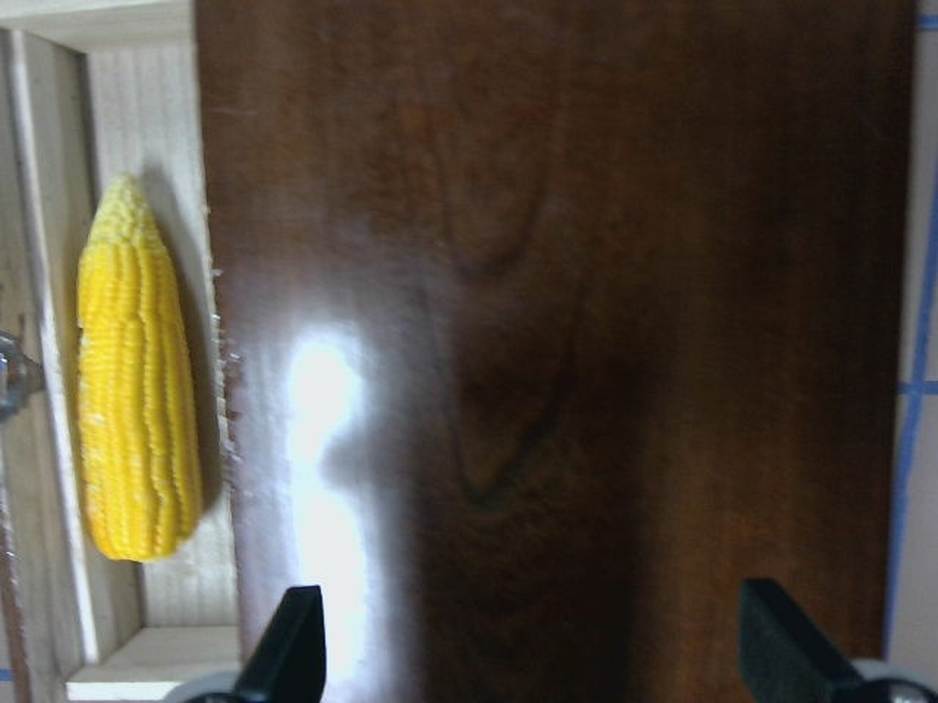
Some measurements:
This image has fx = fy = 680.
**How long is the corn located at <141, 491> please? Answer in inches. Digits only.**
7.4

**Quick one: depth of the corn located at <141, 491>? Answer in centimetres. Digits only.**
32.2

